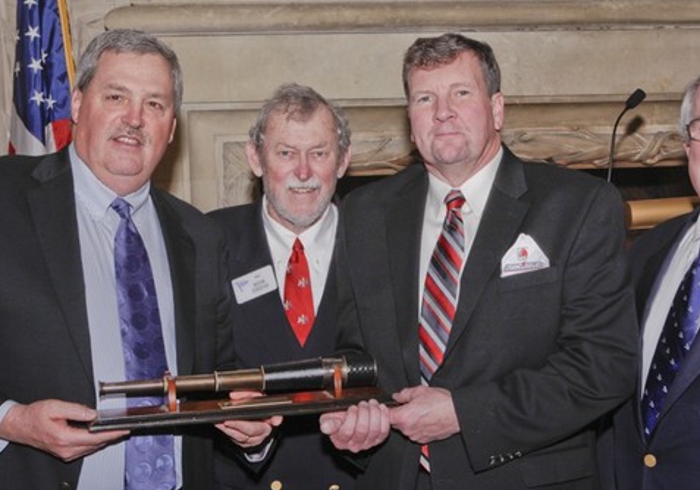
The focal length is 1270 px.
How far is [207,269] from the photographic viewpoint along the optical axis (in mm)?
3324

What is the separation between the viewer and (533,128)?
5.25 meters

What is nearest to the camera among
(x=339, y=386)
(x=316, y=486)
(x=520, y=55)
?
(x=339, y=386)

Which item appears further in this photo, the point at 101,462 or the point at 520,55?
the point at 520,55

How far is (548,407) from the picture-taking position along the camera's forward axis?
2.95m

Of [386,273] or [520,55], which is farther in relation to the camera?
[520,55]

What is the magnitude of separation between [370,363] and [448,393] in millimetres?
198

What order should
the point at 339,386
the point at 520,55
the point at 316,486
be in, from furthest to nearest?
the point at 520,55 > the point at 316,486 > the point at 339,386

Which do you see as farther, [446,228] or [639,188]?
[639,188]

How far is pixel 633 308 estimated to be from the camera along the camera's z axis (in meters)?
3.08

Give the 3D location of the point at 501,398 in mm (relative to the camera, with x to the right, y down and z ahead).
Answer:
(354, 359, 2951)

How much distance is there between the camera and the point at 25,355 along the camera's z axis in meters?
2.89

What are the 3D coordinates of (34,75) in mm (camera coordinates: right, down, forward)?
(-1111, -597, 4530)

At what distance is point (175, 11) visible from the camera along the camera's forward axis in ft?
16.1

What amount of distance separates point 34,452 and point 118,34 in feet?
3.44

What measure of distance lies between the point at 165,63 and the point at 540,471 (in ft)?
4.47

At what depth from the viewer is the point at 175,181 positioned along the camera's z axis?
4995mm

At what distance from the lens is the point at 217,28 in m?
4.95

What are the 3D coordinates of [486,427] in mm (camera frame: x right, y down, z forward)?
(318, 426, 2941)

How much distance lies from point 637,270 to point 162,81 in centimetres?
133

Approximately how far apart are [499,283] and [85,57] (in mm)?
1174

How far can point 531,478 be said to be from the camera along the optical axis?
9.89 ft

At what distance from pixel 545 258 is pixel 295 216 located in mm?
917
